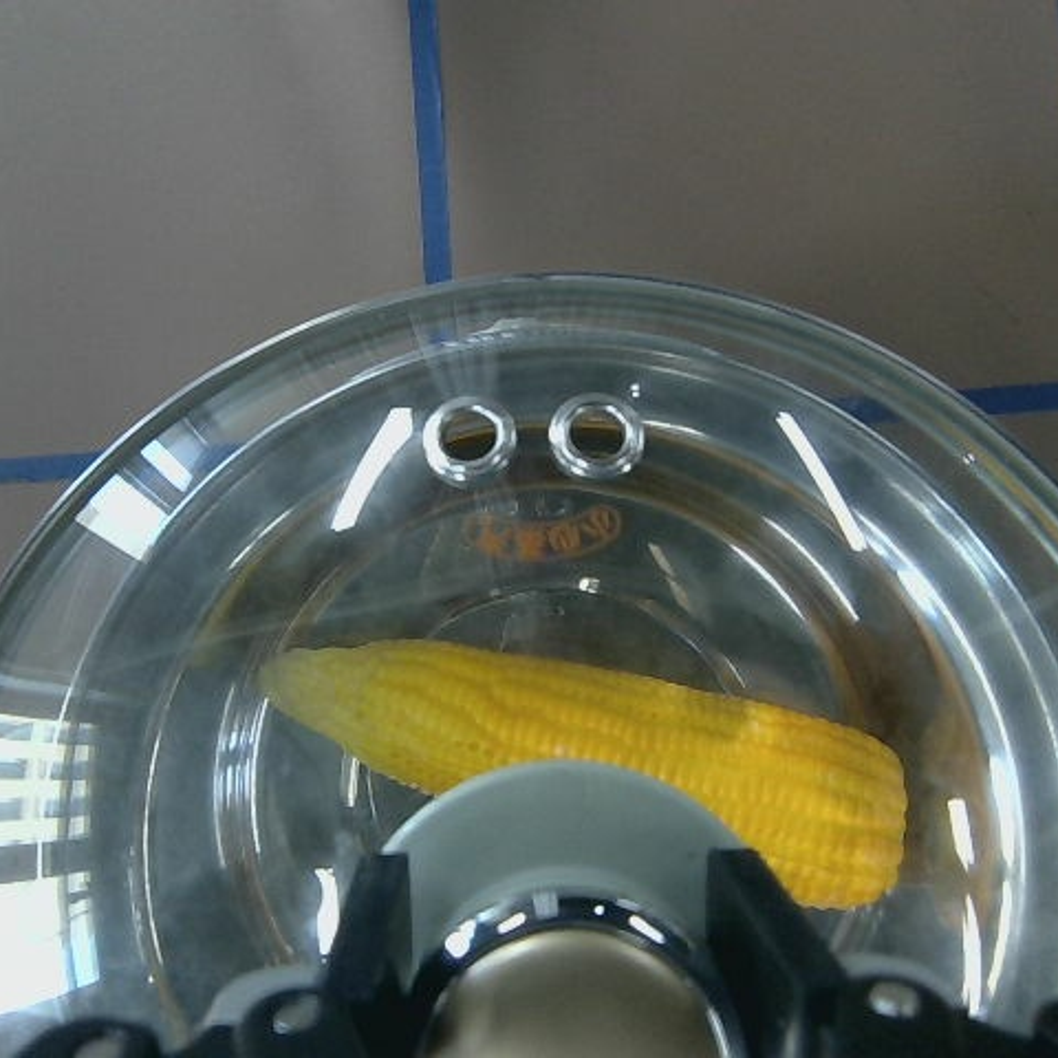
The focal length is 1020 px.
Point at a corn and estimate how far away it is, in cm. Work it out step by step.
Location: (435, 715)
Edge pixels: (282, 655), (902, 837)
Apparent span = sqrt((902 - 282)^2 + (837 - 655)^2) = 646 px
True span ≈ 17.0 cm
Depth = focal length * true span / apparent span = 1020 * 17.0 / 646 = 26.8 cm
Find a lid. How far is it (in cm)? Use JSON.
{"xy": [616, 461], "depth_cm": 26.5}
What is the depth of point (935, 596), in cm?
24.5
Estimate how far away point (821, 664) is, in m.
0.29
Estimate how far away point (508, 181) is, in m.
0.38
